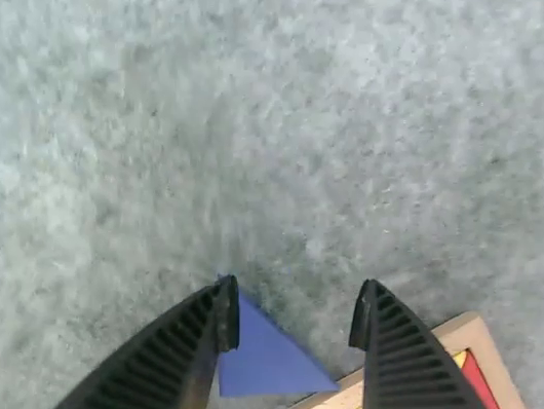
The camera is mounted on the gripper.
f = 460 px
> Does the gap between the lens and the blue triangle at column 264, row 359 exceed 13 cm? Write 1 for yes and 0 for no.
1
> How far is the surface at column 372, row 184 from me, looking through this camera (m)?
Around 0.191 m.
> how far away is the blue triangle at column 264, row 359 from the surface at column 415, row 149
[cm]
Roughly 10.4 cm in a straight line.
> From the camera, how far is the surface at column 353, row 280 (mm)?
The surface at column 353, row 280 sits about 192 mm away.
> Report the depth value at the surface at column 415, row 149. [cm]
The depth is 19.1 cm.
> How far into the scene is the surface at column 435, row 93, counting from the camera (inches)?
Roughly 7.5 in.
